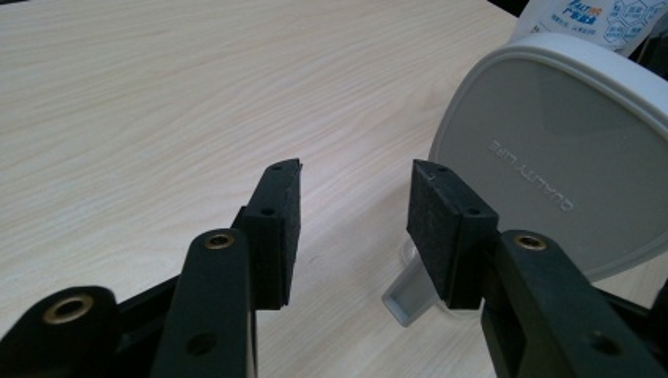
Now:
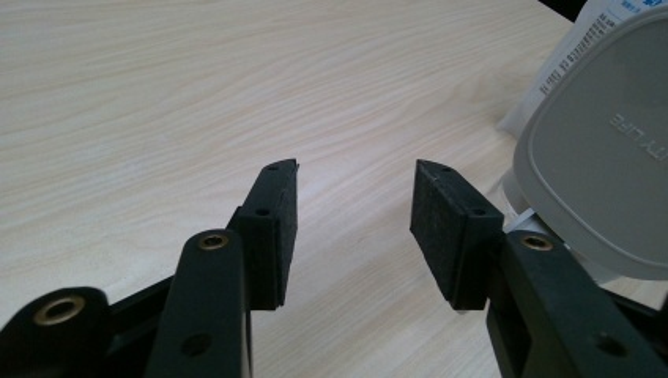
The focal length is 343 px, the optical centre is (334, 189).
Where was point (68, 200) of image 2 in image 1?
[22, 248]
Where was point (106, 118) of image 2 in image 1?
[60, 161]
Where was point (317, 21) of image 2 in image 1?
[270, 43]
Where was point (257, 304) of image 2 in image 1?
on the gripper
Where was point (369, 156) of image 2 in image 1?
[323, 174]
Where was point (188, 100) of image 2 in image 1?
[142, 134]
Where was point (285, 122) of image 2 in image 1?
[240, 147]
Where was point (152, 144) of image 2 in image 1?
[106, 182]
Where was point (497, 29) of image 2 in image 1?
[448, 34]
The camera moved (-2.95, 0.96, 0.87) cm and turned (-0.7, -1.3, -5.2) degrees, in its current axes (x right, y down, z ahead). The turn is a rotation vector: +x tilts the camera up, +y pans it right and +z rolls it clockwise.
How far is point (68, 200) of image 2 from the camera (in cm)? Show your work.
Same point in image 1: (22, 248)
Lens distortion: small
Corrected for the turn = (22, 248) rotated by (0.7, 1.3, 5.2) degrees = (33, 215)
Disparity in x = 33 − 68 = -35 px
Pixels from centre = 33 − 334 = -301 px
Depth = (focal length × move right − pixels from centre × move ahead) ÷ disparity = (343 × (-2.95) − (-301) × 0.87) ÷ (-35) = (-1011.85 − (-261.87)) ÷ (-35) = -749.98 ÷ (-35) = 21.4 cm
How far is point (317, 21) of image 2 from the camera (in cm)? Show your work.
Same point in image 1: (270, 43)
Lens distortion: small
Corrected for the turn = (270, 43) rotated by (0.7, 1.3, 5.2) degrees = (291, 34)
Disparity in x = 291 − 317 = -26 px
Pixels from centre = 291 − 334 = -43 px
Depth = (focal length × move right − pixels from centre × move ahead) ÷ disparity = (343 × (-2.95) − (-43) × 0.87) ÷ (-26) = (-1011.85 − (-37.41)) ÷ (-26) = -974.44 ÷ (-26) = 37.5 cm
